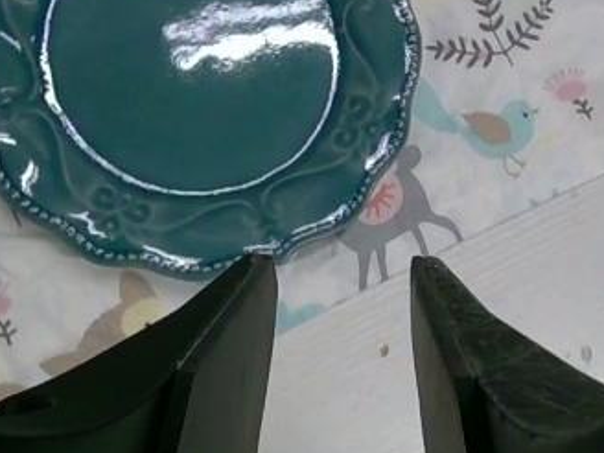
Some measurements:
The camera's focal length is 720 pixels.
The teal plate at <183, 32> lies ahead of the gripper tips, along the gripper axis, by 18.2 centimeters.
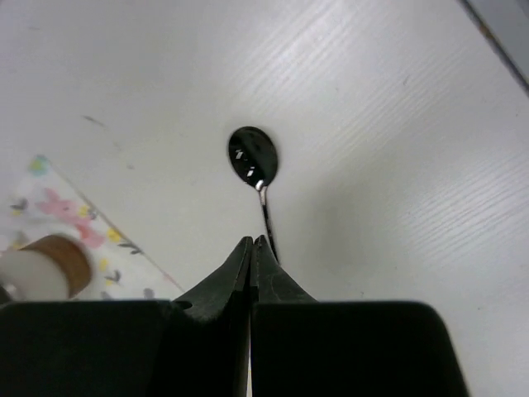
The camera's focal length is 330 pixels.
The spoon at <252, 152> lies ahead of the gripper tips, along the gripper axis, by 11.0 centimeters.
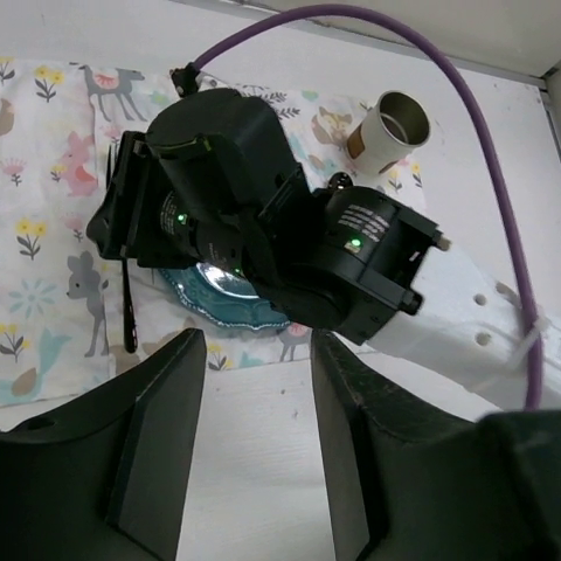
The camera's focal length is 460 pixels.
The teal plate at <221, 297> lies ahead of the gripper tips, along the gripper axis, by 20.6 centimeters.
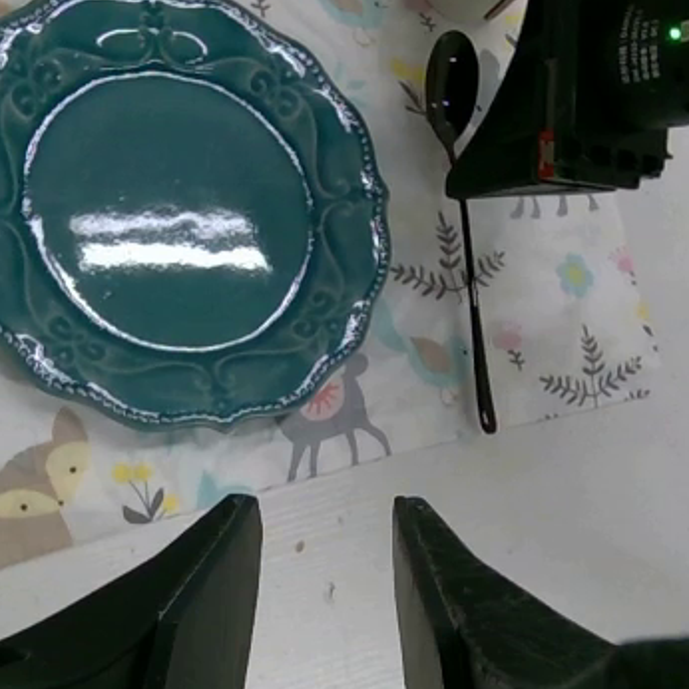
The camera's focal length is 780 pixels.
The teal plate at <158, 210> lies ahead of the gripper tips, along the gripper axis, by 21.6 centimeters.
